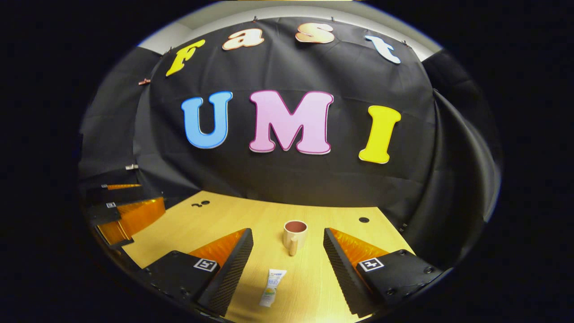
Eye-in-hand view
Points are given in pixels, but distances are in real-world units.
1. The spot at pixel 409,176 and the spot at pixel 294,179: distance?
Approx. 25.2 inches
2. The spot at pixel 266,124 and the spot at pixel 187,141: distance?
Approx. 19.6 inches
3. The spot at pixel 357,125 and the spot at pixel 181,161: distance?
Approx. 39.9 inches
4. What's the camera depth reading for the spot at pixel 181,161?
Approx. 29.1 inches
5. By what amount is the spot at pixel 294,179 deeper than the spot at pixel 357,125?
Approx. 5.4 inches
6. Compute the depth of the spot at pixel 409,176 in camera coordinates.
Approx. 22.9 inches
